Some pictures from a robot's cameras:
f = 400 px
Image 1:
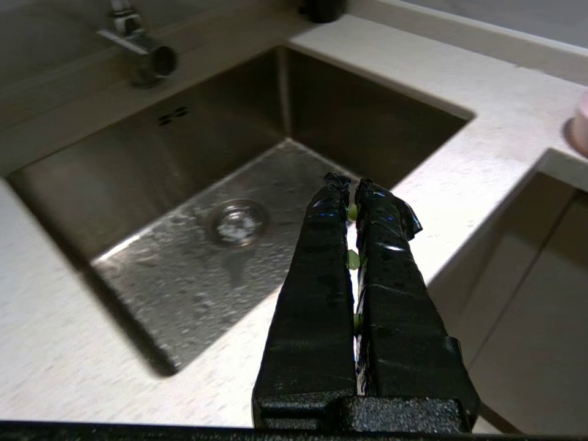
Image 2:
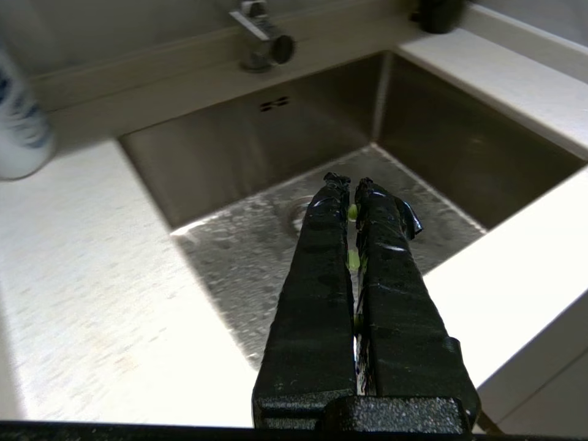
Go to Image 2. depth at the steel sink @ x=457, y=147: 67.5 centimetres
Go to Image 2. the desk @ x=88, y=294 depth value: 35.7 centimetres
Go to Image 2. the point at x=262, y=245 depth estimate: 66.7 centimetres
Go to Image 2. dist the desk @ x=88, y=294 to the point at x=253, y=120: 38.3 centimetres
